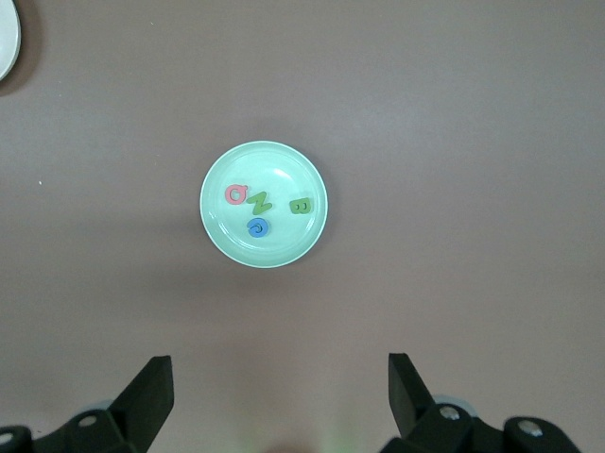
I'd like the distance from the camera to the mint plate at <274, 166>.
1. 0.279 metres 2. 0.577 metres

2. 0.577 metres

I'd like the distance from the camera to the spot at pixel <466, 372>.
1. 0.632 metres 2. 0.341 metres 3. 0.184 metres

1. 0.632 metres

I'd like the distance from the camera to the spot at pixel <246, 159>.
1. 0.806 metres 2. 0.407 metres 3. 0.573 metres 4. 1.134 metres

3. 0.573 metres

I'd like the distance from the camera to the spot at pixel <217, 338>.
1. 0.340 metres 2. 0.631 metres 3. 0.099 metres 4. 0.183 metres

2. 0.631 metres

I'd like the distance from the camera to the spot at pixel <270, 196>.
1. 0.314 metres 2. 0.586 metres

2. 0.586 metres

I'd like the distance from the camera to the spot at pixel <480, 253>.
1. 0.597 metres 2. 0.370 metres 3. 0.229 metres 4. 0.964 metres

1. 0.597 metres

